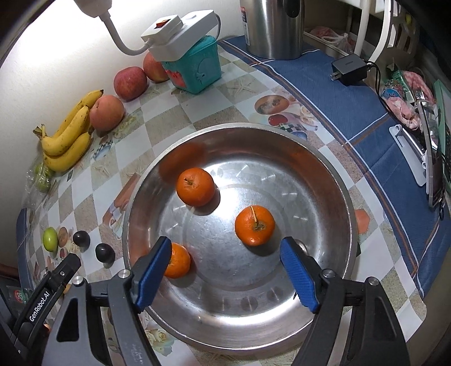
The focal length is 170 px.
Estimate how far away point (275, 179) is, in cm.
18.5
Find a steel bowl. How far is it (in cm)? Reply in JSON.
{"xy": [234, 304], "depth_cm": 15.2}
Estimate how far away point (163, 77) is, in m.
0.275
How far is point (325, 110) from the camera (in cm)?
20.4
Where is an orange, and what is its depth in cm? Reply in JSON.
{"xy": [254, 224], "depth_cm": 14.4}
